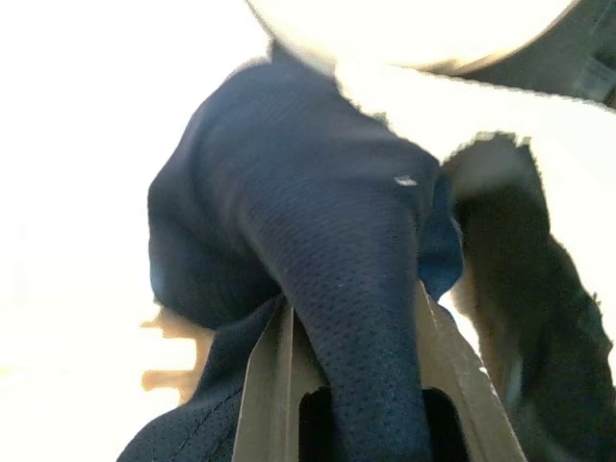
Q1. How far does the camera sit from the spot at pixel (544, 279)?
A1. Close to 237 millimetres.

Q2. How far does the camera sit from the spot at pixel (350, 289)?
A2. Close to 78 millimetres.

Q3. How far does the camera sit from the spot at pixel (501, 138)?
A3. Close to 264 millimetres.

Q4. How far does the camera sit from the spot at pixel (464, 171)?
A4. Close to 259 millimetres.

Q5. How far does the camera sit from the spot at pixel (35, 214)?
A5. Close to 184 millimetres.

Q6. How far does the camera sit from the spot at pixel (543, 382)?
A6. Close to 217 millimetres.

